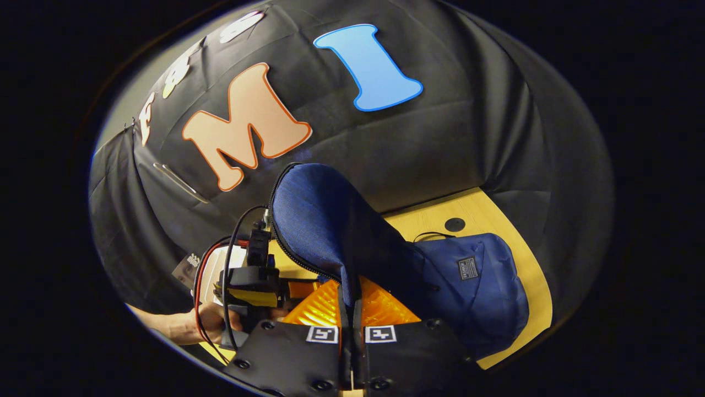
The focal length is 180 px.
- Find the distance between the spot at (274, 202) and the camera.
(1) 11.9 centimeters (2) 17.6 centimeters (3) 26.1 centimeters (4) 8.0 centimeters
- (1) 11.9 centimeters
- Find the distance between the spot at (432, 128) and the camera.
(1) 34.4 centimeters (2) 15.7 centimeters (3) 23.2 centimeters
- (1) 34.4 centimeters
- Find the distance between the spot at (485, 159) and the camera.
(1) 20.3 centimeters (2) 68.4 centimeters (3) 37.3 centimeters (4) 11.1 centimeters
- (3) 37.3 centimeters
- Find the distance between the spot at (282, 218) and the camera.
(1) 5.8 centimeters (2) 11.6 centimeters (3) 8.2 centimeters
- (2) 11.6 centimeters
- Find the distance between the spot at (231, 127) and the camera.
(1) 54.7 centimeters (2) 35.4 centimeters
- (2) 35.4 centimeters
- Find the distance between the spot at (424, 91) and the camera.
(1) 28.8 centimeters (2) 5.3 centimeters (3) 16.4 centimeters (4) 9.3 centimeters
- (1) 28.8 centimeters
